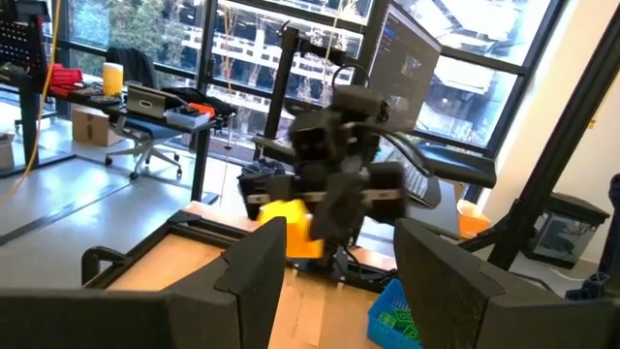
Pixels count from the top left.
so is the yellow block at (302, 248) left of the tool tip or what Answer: yep
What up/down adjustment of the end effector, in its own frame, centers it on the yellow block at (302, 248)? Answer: 4.3 in down
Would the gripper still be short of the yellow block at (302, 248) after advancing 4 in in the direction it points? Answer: yep
